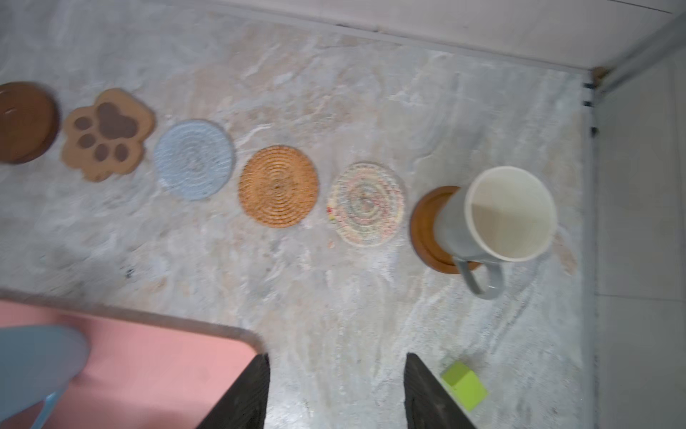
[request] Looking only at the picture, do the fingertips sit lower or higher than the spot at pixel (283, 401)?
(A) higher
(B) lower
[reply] A
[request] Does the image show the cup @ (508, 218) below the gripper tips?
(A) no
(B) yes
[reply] A
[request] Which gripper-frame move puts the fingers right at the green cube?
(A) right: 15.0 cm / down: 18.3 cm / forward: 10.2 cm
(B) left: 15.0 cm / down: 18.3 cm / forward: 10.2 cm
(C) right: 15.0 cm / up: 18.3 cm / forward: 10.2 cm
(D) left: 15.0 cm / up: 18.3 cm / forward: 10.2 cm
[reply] A
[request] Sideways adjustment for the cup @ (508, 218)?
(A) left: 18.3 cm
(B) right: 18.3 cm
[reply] B
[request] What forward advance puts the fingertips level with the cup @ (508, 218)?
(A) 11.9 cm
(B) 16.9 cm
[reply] B
